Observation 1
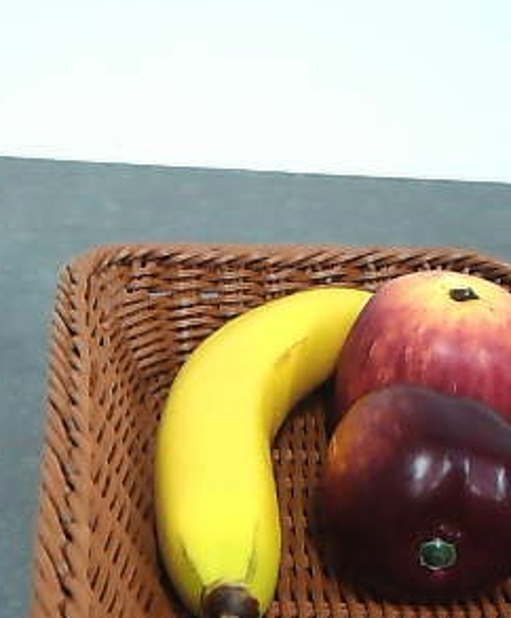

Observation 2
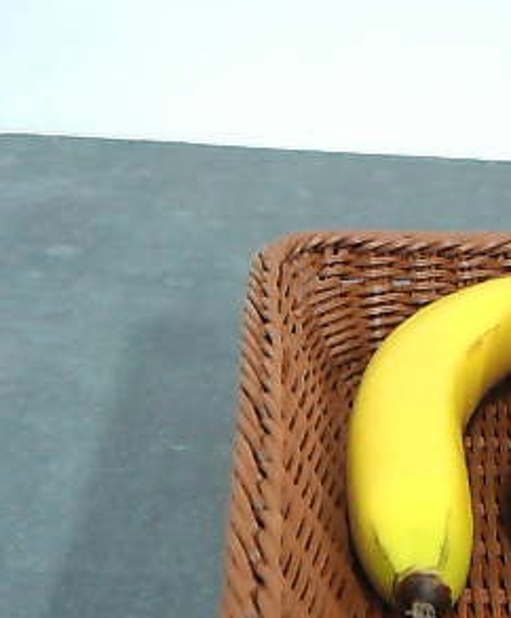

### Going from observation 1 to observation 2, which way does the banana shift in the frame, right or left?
right

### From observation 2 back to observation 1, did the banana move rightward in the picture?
no

